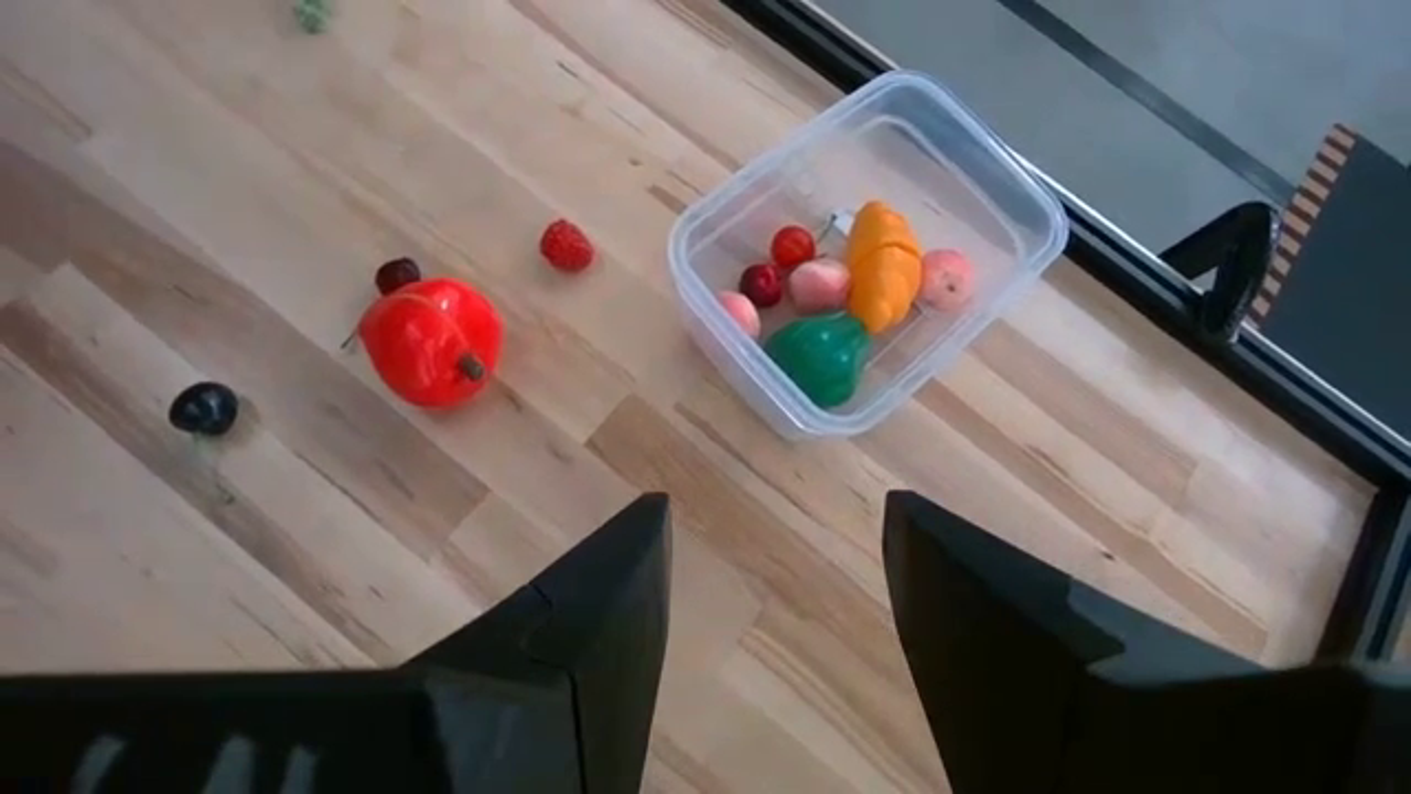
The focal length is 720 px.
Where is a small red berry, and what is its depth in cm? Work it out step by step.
Position in the image: (565, 245)
Endpoints: (547, 228), (586, 267)
Apparent span = √((586 - 547)² + (267 - 228)²) = 55 px
Physical span ≈ 2.7 cm
Distance from the camera = focal length · physical span / apparent span = 720 · 2.7 / 55 = 35.3 cm
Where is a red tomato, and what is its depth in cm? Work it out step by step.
Position in the image: (428, 329)
Endpoints: (377, 372), (497, 311)
Apparent span = √((497 - 377)² + (372 - 311)²) = 135 px
Physical span ≈ 5.9 cm
Distance from the camera = focal length · physical span / apparent span = 720 · 5.9 / 135 = 31.5 cm
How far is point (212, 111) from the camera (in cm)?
37.7
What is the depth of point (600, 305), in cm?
38.0
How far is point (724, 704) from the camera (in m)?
0.33
